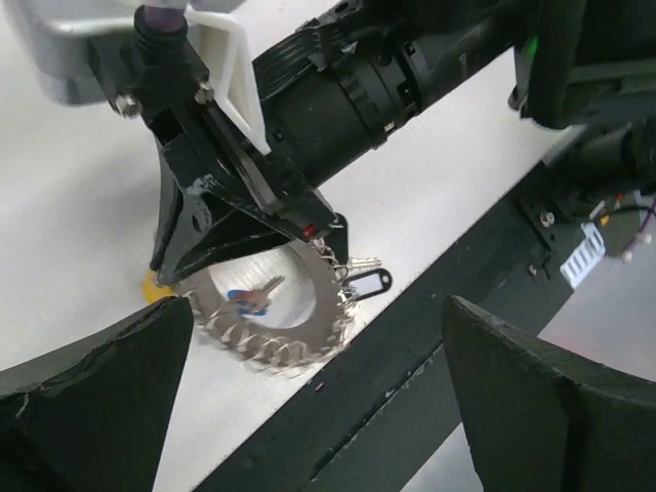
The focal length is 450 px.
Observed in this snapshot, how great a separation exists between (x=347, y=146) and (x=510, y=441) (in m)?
0.12

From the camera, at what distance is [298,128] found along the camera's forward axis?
17.0cm

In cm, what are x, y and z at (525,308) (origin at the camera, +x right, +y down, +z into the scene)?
(19.1, 6.0, 43.4)

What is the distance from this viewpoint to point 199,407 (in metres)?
0.33

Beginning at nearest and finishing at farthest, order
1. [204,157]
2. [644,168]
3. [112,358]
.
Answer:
[112,358] → [204,157] → [644,168]

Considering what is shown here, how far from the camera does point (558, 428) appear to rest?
0.255 ft

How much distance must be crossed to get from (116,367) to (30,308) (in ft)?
0.86

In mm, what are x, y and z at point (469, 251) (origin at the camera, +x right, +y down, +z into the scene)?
(133, 5, 420)

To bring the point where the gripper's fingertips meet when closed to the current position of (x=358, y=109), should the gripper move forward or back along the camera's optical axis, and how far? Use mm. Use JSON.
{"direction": "forward", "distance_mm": 22}

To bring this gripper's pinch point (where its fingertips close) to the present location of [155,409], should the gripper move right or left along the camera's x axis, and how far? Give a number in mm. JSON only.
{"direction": "left", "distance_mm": 42}

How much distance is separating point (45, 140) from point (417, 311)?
1.066ft

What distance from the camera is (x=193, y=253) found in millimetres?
217

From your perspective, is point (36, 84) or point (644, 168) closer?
point (36, 84)

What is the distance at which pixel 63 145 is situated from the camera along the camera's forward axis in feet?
1.05

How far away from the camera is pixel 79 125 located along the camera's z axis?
0.33 m

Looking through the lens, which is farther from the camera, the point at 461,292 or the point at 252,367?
the point at 461,292

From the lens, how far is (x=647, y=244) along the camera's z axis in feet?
1.64

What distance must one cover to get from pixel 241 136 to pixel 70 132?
24.0cm

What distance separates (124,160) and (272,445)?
0.25 metres

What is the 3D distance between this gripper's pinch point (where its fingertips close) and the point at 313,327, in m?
0.21

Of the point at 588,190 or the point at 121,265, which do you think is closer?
the point at 121,265

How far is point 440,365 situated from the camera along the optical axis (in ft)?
1.31

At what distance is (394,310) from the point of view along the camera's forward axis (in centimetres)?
39.1

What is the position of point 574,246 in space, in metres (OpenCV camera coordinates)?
(0.254, 0.001, 0.461)

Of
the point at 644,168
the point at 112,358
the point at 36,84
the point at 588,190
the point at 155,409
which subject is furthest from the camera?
the point at 588,190

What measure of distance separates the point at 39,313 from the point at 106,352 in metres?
0.26

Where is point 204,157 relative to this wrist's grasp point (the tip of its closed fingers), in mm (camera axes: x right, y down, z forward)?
(-38, -50, 2)
